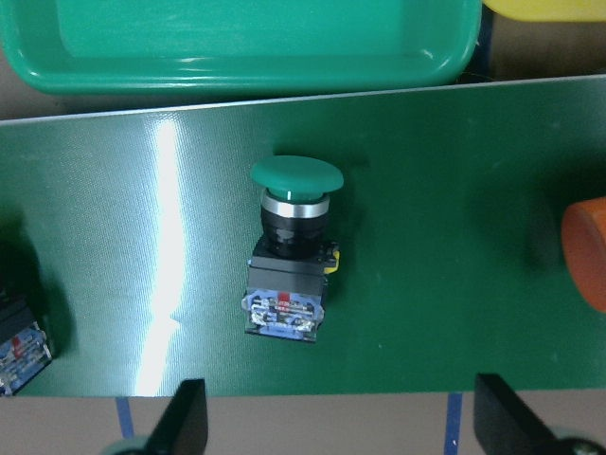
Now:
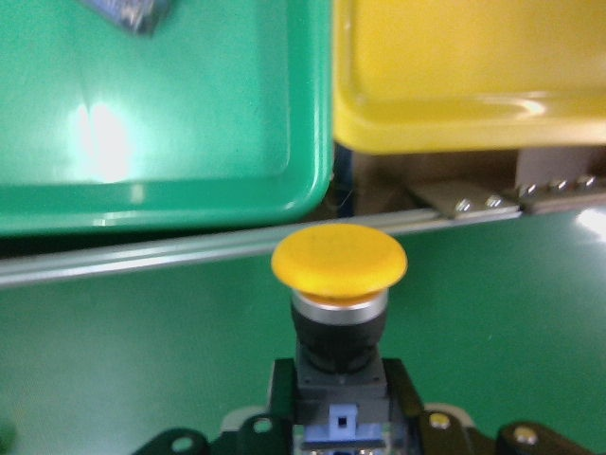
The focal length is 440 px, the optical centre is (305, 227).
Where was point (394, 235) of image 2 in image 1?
[557, 82]
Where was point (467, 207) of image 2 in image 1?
out of view
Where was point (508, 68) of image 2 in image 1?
out of view
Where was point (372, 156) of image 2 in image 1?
[515, 41]
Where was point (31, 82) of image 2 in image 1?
out of view
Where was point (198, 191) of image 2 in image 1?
[334, 62]
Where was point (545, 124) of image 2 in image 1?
out of view
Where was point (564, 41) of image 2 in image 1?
out of view
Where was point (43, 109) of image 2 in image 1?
out of view
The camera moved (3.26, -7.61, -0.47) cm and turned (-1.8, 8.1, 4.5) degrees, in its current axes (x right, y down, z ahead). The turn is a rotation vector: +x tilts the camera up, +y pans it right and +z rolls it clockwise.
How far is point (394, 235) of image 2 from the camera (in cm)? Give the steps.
In image 1: (557, 82)
Lens distortion: small
Without the rotation = (557, 82) rotated by (1.8, -8.1, -4.5) degrees = (471, 60)
Disparity in y = 60 - 235 = -175 px
Pixels from centre = 60 - 227 = -167 px
Depth = (focal length * move down - pixels from centre * move ahead) / disparity = (440 * (-7.61) - (-167) * (-0.47)) / (-175) = (-3348.4 - 78.49) / (-175) = -3426.89 / (-175) = 19.6 cm
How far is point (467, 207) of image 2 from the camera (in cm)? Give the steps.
In image 1: out of view, so can't triangulate
Depth: about 20.5 cm
